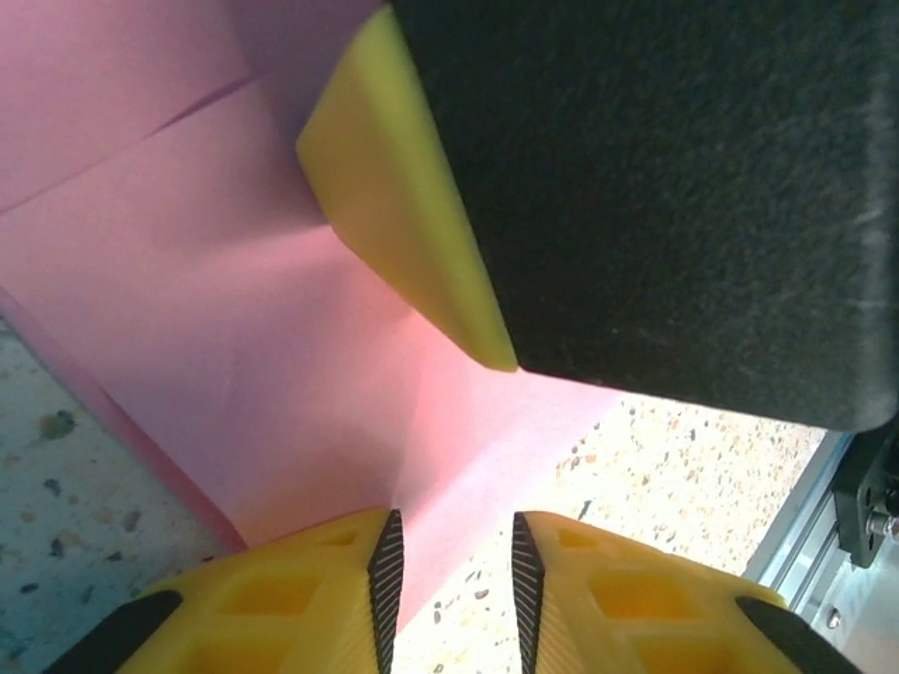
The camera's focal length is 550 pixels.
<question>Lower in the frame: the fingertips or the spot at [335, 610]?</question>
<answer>the spot at [335, 610]</answer>
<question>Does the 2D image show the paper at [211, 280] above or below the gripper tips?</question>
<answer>above</answer>
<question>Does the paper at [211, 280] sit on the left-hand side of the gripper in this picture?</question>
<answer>yes</answer>
